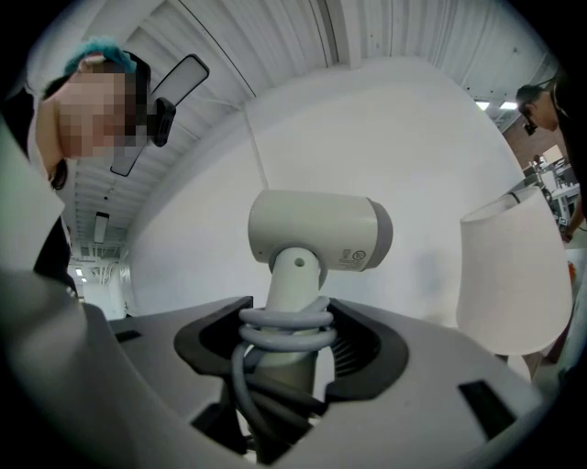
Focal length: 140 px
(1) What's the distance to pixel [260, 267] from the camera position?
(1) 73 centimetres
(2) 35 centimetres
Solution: (1)
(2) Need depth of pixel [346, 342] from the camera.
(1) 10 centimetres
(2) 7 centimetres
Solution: (2)
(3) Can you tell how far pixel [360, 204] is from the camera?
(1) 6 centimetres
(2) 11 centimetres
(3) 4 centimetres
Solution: (2)
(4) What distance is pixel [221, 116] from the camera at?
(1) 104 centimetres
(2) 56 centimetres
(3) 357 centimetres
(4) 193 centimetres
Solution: (1)
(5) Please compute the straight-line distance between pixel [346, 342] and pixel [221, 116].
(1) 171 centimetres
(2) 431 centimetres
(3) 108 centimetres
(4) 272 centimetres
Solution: (1)
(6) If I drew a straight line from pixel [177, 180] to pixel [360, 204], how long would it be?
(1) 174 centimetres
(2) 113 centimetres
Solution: (1)
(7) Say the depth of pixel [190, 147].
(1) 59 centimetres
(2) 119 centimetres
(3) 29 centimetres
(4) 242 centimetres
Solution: (2)
